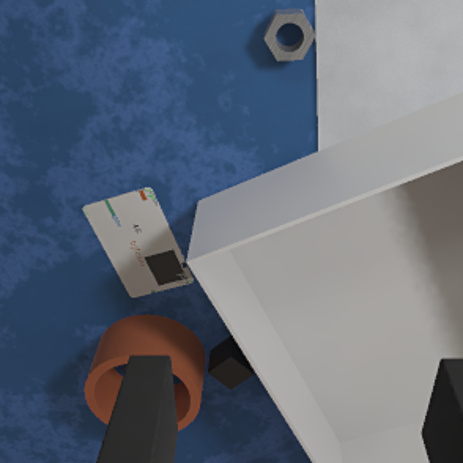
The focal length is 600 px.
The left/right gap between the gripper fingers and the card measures 93 millimetres to the left.
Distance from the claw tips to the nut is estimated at 279 millimetres.
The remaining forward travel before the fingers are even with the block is 262 millimetres.
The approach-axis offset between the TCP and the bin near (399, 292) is 282 millimetres.
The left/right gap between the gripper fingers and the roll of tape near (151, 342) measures 86 millimetres to the left.
